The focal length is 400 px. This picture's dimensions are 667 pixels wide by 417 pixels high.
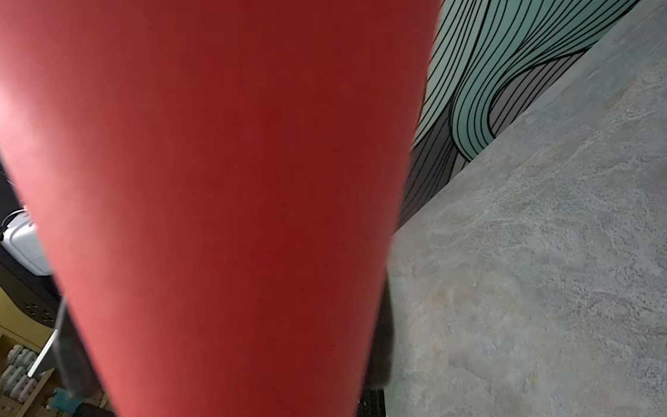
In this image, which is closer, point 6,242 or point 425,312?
point 6,242

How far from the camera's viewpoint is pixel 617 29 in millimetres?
512

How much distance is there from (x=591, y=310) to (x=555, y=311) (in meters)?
0.027

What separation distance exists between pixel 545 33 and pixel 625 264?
0.351 m

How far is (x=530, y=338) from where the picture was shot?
365 millimetres

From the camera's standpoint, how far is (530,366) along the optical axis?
35.0cm

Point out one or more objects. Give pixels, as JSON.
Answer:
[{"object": "sheet", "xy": [212, 188]}]

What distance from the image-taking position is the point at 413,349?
469 millimetres

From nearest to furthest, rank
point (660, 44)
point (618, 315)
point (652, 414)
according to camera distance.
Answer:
1. point (652, 414)
2. point (618, 315)
3. point (660, 44)

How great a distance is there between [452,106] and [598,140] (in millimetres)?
222

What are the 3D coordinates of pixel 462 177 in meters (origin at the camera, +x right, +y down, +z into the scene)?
(0.172, -0.038, 0.594)

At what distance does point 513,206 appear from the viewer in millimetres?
479

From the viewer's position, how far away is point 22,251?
0.996 ft

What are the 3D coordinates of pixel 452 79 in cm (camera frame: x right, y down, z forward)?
(16.1, -16.8, 61.0)

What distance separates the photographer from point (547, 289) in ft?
1.250

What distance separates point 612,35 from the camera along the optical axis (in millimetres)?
510

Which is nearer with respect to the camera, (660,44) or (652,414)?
(652,414)
